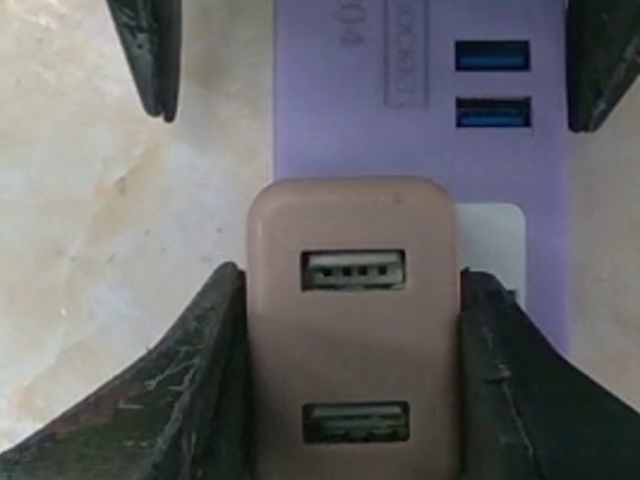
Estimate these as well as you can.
Question: whats closer to the camera the spot at pixel <183, 358> or the spot at pixel <168, 145>
Answer in a sentence.
Answer: The closer one is the spot at pixel <183, 358>.

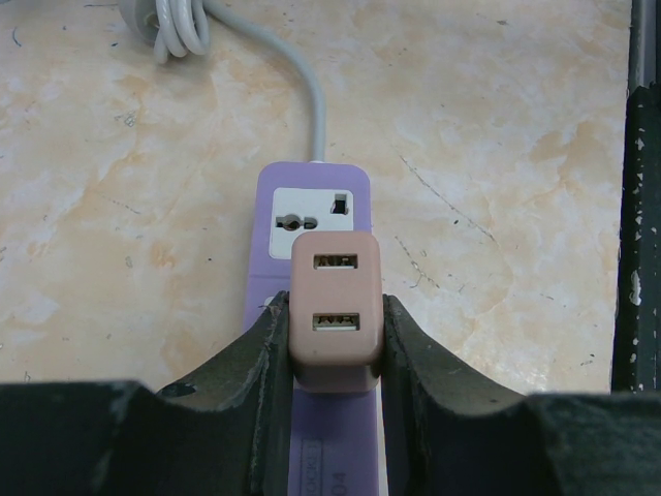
Question: whats closer to the camera the spot at pixel <131, 276> or the spot at pixel <534, 76>
Answer in a sentence.
Answer: The closer one is the spot at pixel <131, 276>.

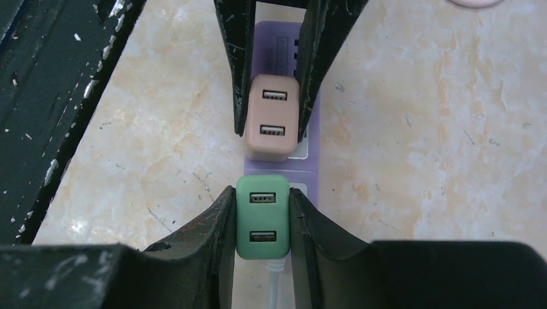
Question: whats closer to the camera the spot at pixel <407, 295> or the spot at pixel <517, 215>
Answer in a sentence.
Answer: The closer one is the spot at pixel <407, 295>.

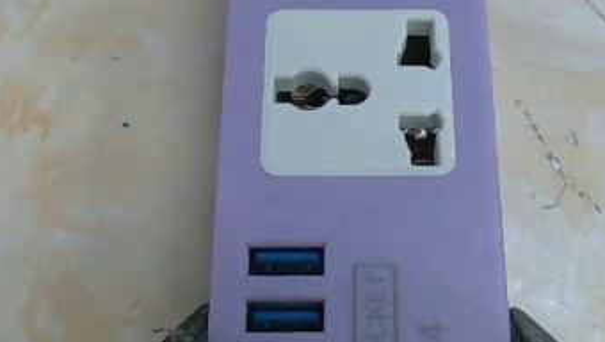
Question: whats closer to the camera the spot at pixel <559, 282> or the spot at pixel <552, 29>
Answer in a sentence.
Answer: The closer one is the spot at pixel <559, 282>.

